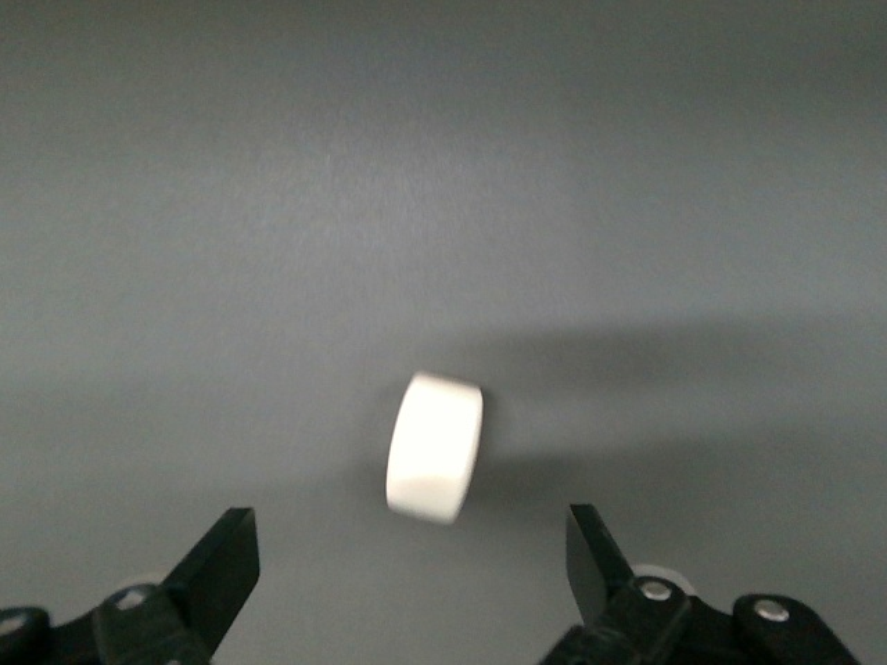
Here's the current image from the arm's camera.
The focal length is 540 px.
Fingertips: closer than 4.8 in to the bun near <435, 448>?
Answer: Yep
